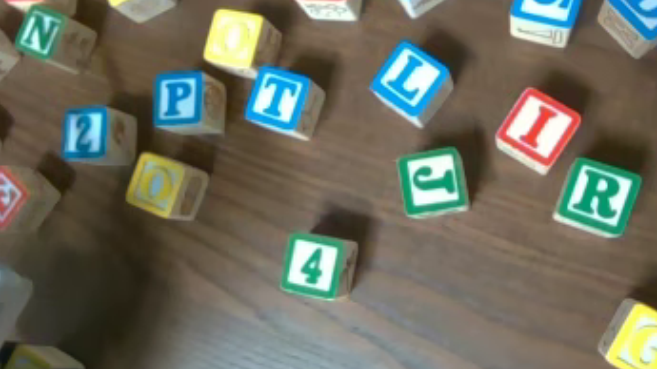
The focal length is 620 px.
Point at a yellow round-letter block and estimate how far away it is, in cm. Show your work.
Location: (238, 40)
Endpoints: (207, 34), (279, 52)
Span in pixels = √((279 − 207)² + (52 − 34)²) = 74 px
True span ≈ 4.1 cm
Distance from the camera = focal length × true span ÷ span in pixels = 620 × 4.1 ÷ 74 = 34.4 cm
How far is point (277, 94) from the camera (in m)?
0.33
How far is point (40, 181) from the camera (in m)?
0.39
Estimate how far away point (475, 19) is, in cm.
33.6
